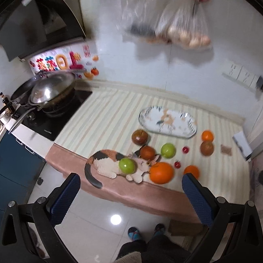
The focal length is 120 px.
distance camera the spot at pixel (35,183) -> approximately 112.2 centimetres
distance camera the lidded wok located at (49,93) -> approximately 53.5 centimetres
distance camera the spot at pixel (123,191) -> approximately 41.6 centimetres
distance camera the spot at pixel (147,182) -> approximately 43.1 centimetres
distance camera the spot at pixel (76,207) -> approximately 101.1 centimetres
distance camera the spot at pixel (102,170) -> approximately 46.2 centimetres
